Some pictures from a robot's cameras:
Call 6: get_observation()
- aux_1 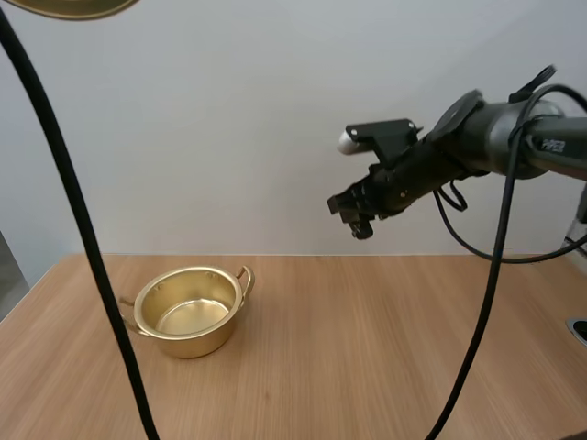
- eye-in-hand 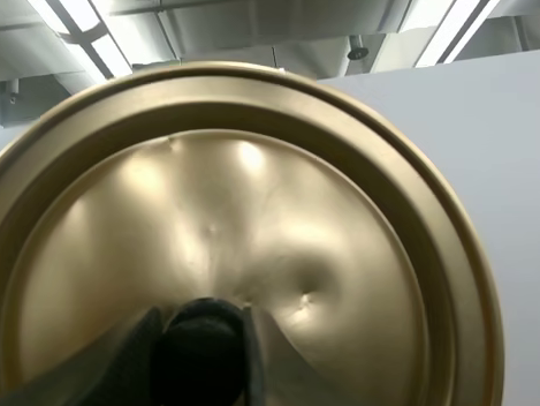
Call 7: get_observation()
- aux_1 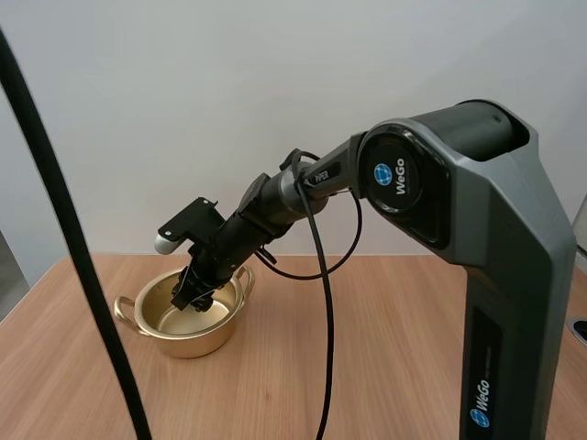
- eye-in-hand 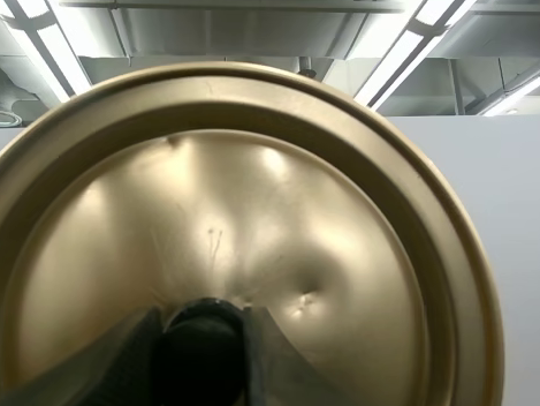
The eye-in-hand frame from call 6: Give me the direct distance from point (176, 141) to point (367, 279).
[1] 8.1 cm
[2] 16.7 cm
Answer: [1] 8.1 cm
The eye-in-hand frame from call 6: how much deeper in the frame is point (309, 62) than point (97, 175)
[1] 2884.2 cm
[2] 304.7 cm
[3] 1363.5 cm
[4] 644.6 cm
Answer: [2] 304.7 cm
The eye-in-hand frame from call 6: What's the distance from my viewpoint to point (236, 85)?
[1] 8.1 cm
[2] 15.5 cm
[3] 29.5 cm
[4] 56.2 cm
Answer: [2] 15.5 cm
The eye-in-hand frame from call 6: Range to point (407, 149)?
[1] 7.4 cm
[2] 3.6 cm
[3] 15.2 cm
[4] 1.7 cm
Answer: [3] 15.2 cm
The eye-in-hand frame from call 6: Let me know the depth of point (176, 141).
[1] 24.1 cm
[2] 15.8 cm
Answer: [2] 15.8 cm
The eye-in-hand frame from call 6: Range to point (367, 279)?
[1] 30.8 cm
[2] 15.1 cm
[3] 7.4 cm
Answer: [2] 15.1 cm
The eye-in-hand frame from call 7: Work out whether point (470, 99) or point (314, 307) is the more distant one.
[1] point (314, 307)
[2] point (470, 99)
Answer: [2] point (470, 99)
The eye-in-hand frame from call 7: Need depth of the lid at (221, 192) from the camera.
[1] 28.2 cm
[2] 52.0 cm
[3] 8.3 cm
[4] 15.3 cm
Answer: [4] 15.3 cm
